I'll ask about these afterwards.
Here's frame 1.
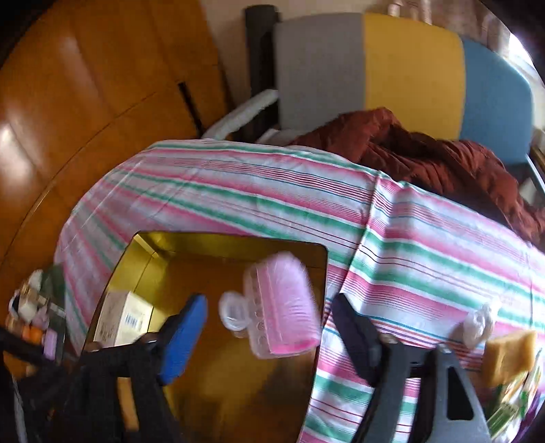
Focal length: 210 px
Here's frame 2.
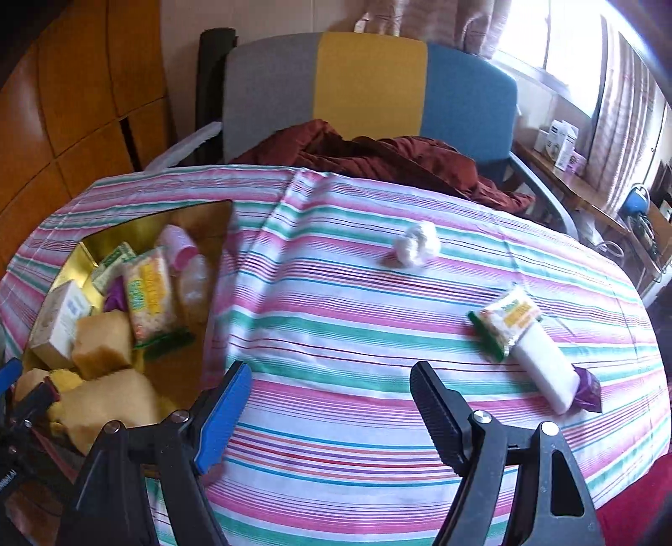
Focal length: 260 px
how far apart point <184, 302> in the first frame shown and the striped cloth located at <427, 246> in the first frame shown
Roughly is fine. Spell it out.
thirty-two centimetres
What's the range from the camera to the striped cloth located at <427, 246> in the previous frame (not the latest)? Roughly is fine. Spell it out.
twenty-two centimetres
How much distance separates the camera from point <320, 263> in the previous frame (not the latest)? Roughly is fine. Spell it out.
twenty centimetres
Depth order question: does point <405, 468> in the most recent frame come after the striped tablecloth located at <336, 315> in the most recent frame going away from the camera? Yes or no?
no
